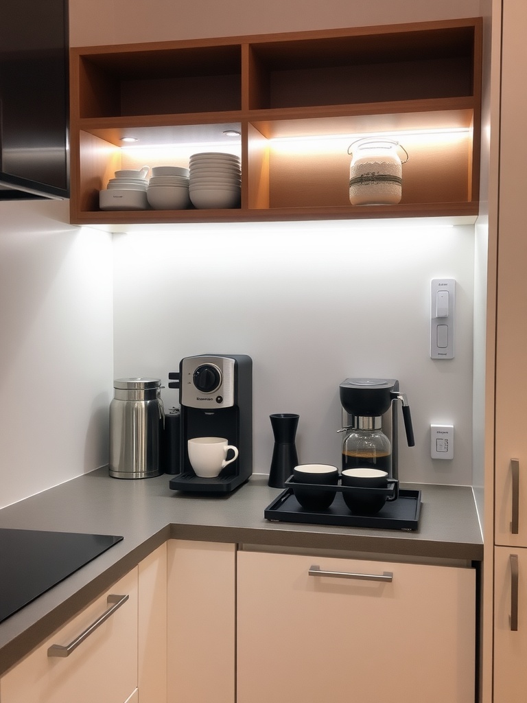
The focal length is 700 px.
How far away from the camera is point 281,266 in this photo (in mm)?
2191

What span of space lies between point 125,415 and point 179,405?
0.20m

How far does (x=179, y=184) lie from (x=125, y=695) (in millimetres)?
1325

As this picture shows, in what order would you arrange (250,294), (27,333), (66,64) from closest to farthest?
(66,64), (27,333), (250,294)

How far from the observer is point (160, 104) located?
7.31 feet

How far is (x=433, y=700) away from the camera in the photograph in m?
1.52

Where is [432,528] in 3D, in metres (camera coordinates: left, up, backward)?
(-0.39, -0.41, -1.61)

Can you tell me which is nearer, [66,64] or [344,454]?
[66,64]

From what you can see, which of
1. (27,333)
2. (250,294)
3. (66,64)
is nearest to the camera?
(66,64)

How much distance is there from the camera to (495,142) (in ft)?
4.75

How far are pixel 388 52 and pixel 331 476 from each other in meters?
1.20

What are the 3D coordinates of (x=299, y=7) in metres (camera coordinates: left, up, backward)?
(-0.11, 1.06, -2.13)

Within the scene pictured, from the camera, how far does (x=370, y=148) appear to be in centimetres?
188

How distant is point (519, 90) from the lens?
1429 mm

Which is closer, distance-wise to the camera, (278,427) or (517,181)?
(517,181)

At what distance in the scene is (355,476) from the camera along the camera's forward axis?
5.60 feet

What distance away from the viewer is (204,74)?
2172 millimetres

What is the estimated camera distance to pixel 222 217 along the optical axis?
6.40ft

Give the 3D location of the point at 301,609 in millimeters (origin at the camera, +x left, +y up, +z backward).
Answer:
(-86, -584, -1574)

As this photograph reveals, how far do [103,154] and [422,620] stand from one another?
1598 mm

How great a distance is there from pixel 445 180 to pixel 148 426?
1152 mm

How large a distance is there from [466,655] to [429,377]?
32.7 inches
